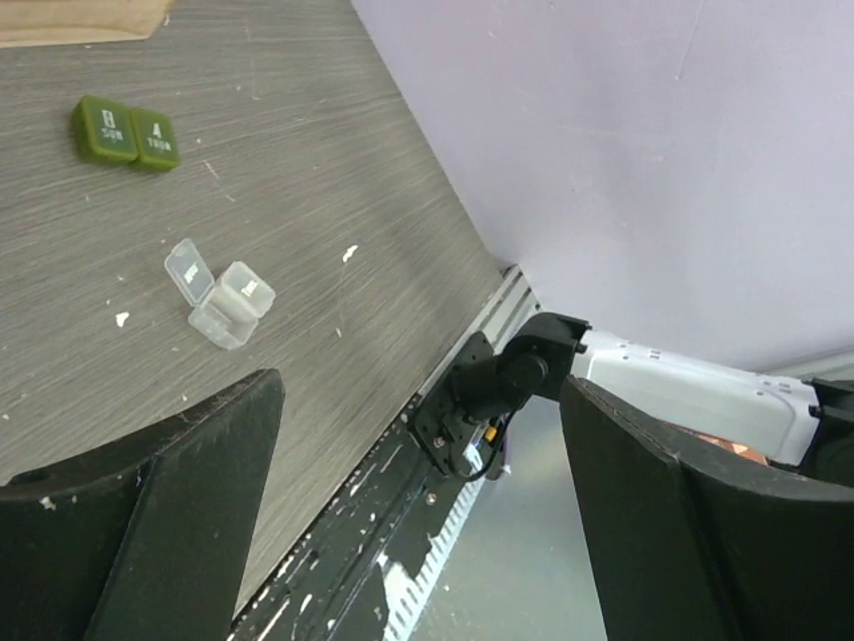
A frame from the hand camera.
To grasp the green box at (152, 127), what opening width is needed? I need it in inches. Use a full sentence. Edge to edge, the green box at (152, 127) spans 1.1 inches.
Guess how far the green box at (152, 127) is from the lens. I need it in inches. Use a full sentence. The depth at the green box at (152, 127) is 14.1 inches.
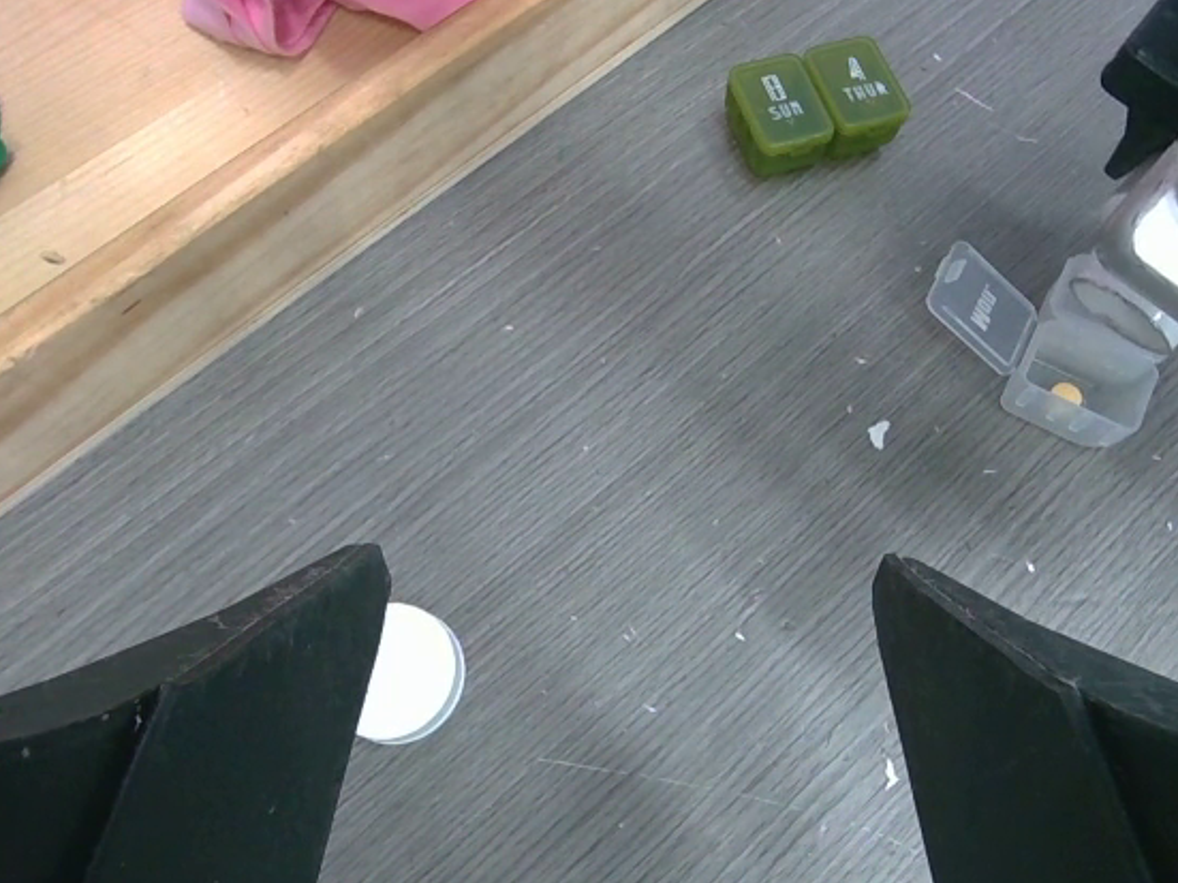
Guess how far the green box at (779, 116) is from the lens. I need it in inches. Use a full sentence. The depth at the green box at (779, 116) is 11.6 inches.
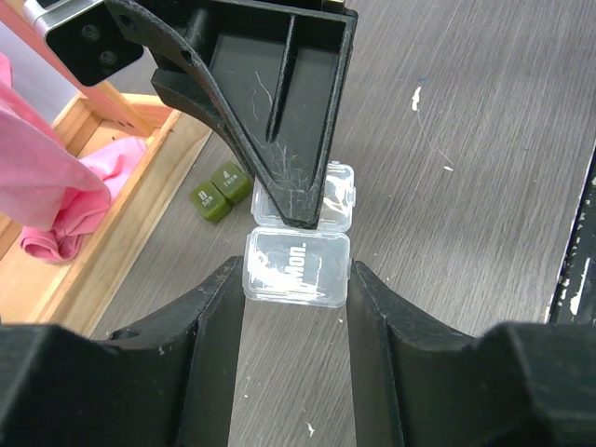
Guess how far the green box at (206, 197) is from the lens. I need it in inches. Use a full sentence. The depth at the green box at (206, 197) is 14.4 inches.
